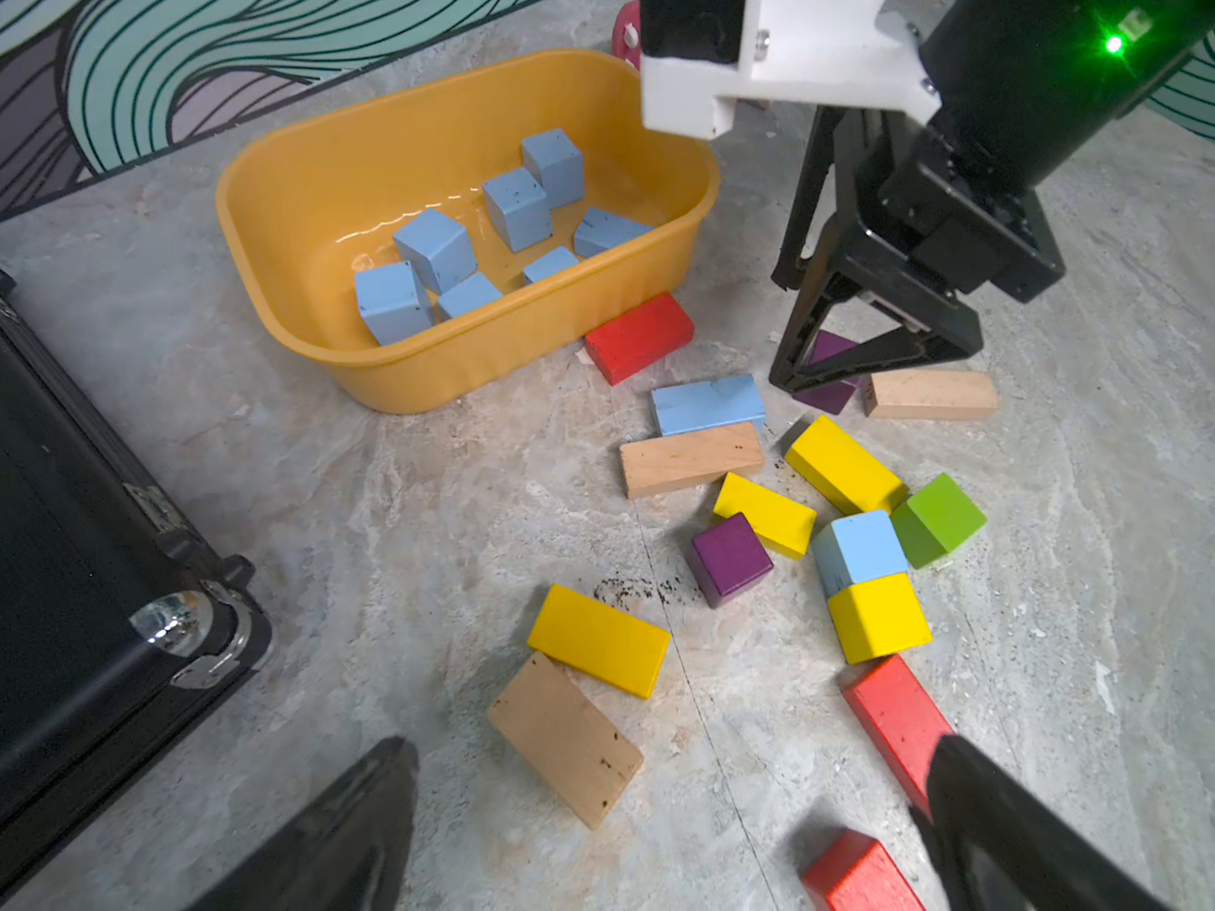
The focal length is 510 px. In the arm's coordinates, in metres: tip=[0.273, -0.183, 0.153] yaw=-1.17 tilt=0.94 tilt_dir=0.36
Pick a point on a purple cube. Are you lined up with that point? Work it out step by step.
Purple cube: pixel (729, 562)
Spot straight below the gripper: (651, 745)
Gap right in the picture: about 0.033 m
Gap up in the picture: about 0.071 m
Picture right, in the arm's axes = (cos(yaw), sin(yaw)) = (cos(-1.17), sin(-1.17)) = (0.390, -0.921)
Picture up, in the arm's axes = (-sin(yaw), cos(yaw)) = (0.921, 0.390)
Move = gap right * picture right + gap up * picture up = 0.033 * (0.390, -0.921) + 0.071 * (0.921, 0.390) = (0.078, -0.003) m
New position = tip + move = (0.273, -0.183) + (0.078, -0.003) = (0.351, -0.186) m
Distance to move = sqrt(0.078^2 + (-0.003)^2) = 0.078 m
Lined up (within 0.02 m)? 0.078 >= 0.02, so no
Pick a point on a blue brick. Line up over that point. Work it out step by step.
Blue brick: pixel (718, 403)
Spot straight below the gripper: (651, 745)
Gap right in the picture: about 0.034 m
Gap up in the picture: about 0.160 m
Picture right, in the arm's axes = (cos(yaw), sin(yaw)) = (cos(-1.17), sin(-1.17)) = (0.390, -0.921)
Picture up, in the arm's axes = (-sin(yaw), cos(yaw)) = (0.921, 0.390)
Move = gap right * picture right + gap up * picture up = 0.034 * (0.390, -0.921) + 0.160 * (0.921, 0.390) = (0.161, 0.031) m
New position = tip + move = (0.273, -0.183) + (0.161, 0.031) = (0.434, -0.152) m
Distance to move = sqrt(0.161^2 + 0.031^2) = 0.164 m
Lined up before moving (within 0.02 m)? 0.164 >= 0.02, so no
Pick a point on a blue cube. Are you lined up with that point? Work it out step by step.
Blue cube: pixel (514, 192)
Spot straight below the gripper: (651, 745)
Gap right in the picture: about -0.090 m
Gap up in the picture: about 0.286 m
Picture right, in the arm's axes = (cos(yaw), sin(yaw)) = (cos(-1.17), sin(-1.17)) = (0.390, -0.921)
Picture up, in the arm's axes = (-sin(yaw), cos(yaw)) = (0.921, 0.390)
Move = gap right * picture right + gap up * picture up = -0.090 * (0.390, -0.921) + 0.286 * (0.921, 0.390) = (0.228, 0.194) m
New position = tip + move = (0.273, -0.183) + (0.228, 0.194) = (0.501, 0.011) m
Distance to move = sqrt(0.228^2 + 0.194^2) = 0.299 m
Lined up (within 0.02 m)? 0.299 >= 0.02, so no
